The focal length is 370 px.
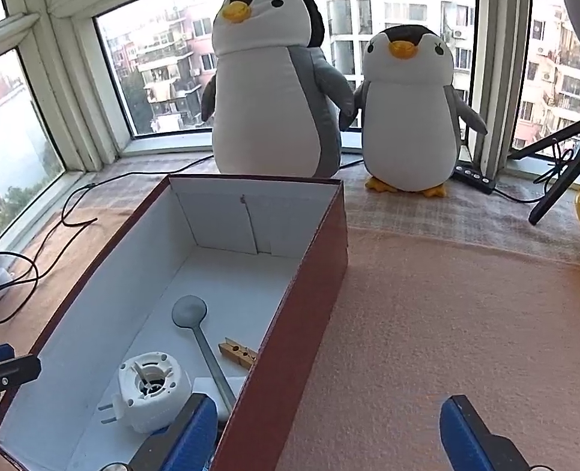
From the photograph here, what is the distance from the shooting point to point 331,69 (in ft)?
1.393

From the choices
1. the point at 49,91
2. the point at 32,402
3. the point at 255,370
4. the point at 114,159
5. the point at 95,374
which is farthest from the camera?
the point at 114,159

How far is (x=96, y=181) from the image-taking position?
2.151 ft

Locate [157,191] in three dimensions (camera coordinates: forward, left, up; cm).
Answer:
(36.1, 13.5, 4.8)

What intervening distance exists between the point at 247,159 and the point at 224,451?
0.379m

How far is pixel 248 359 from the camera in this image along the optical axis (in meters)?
0.293

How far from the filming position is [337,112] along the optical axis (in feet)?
1.539

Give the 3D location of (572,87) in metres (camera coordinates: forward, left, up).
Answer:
(0.380, -0.381, 0.234)

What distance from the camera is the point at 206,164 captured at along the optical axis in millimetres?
608

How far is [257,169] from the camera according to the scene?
0.480 m

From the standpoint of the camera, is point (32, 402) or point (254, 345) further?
point (254, 345)

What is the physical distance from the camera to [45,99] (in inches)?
22.68

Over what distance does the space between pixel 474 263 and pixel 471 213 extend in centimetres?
9.1

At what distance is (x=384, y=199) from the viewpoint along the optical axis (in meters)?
0.459

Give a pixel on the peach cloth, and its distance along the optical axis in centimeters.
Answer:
[506, 365], 25.9 centimeters

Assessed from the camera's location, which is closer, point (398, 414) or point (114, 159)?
point (398, 414)

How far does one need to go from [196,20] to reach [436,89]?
1.321 feet

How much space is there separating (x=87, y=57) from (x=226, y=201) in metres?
0.490
